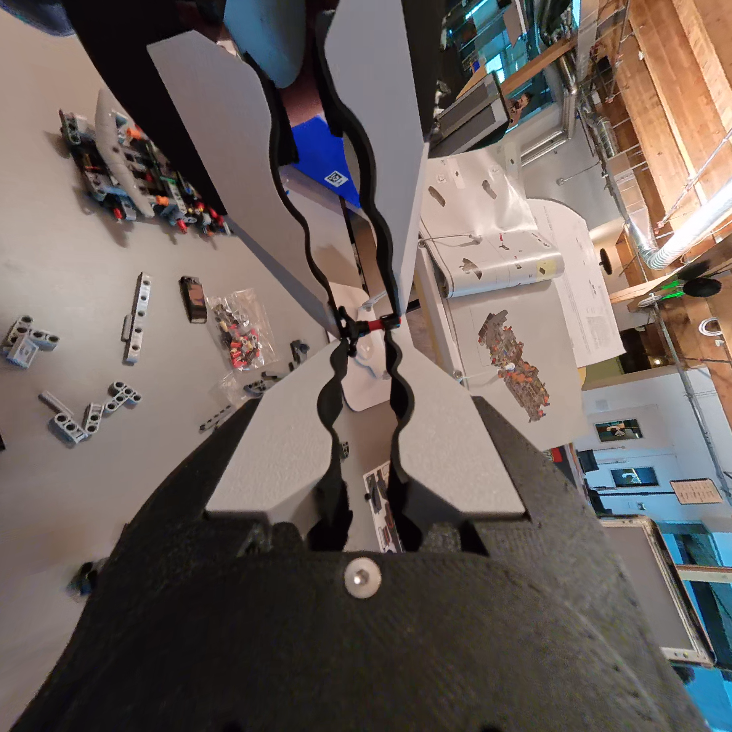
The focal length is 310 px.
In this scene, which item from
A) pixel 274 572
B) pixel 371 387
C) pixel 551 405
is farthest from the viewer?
pixel 371 387

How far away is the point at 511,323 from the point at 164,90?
0.46m

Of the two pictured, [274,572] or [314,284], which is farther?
[314,284]

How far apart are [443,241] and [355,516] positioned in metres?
0.41

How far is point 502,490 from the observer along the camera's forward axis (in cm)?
6.7

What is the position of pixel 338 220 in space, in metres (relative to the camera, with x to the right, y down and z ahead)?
(-0.056, -0.294, 0.620)

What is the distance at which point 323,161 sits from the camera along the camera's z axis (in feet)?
1.76

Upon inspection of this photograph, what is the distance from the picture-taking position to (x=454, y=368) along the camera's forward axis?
0.41 m

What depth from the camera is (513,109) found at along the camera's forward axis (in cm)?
472.6

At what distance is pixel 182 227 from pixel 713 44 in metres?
5.59

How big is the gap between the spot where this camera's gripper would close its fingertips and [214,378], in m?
0.23

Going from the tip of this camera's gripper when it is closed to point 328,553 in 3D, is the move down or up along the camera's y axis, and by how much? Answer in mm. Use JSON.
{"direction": "down", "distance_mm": 47}

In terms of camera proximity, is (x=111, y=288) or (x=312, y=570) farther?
(x=111, y=288)

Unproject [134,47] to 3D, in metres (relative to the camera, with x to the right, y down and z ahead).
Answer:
(-0.059, -0.082, 0.079)

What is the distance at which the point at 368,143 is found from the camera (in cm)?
10.0

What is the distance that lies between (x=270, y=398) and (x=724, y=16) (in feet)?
19.05

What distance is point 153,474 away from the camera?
0.26 metres

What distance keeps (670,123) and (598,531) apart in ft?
22.33

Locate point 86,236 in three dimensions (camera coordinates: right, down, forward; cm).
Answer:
(-23.7, -11.0, 26.0)

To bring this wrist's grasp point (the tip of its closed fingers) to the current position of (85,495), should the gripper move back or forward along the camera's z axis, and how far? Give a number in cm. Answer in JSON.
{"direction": "forward", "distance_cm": 6.6}

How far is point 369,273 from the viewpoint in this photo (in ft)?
2.21

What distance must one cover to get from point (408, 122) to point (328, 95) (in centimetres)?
2.6

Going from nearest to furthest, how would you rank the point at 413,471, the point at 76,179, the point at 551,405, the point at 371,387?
the point at 413,471 < the point at 76,179 < the point at 551,405 < the point at 371,387

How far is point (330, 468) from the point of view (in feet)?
0.24

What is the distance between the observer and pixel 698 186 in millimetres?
4095

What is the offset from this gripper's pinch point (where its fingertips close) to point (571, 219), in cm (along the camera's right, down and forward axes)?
(37.5, -25.2, 40.9)
